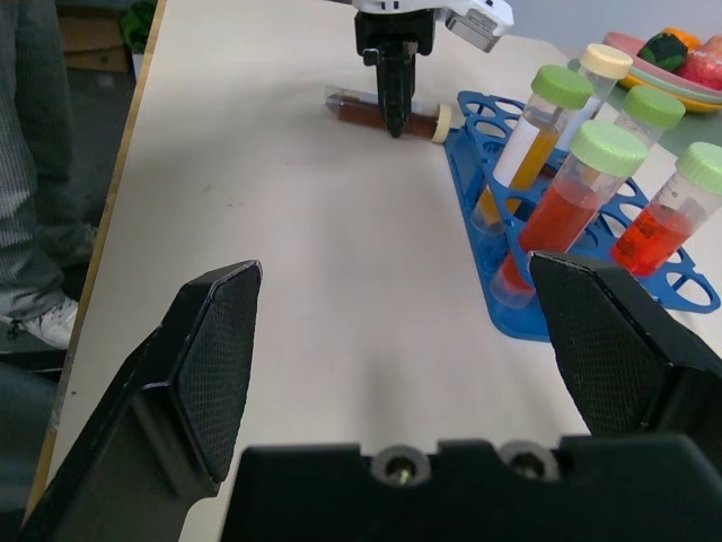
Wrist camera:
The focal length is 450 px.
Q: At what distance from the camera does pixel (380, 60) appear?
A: 13.0 in.
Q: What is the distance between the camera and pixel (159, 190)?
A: 11.5 in.
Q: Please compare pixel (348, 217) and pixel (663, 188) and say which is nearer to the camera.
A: Pixel (663, 188).
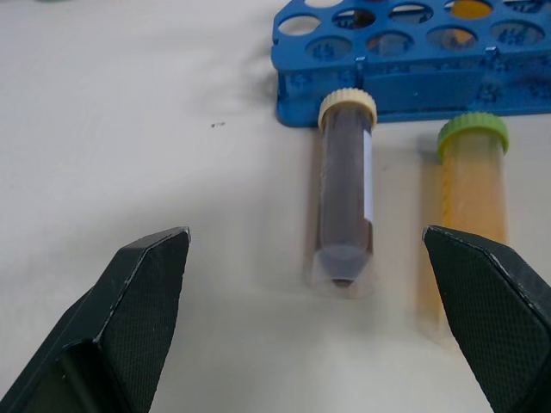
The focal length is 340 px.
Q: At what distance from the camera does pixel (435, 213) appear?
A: 7.1 in.
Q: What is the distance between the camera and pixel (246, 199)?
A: 7.8 in.
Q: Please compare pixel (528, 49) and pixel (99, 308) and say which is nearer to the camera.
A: Pixel (99, 308).
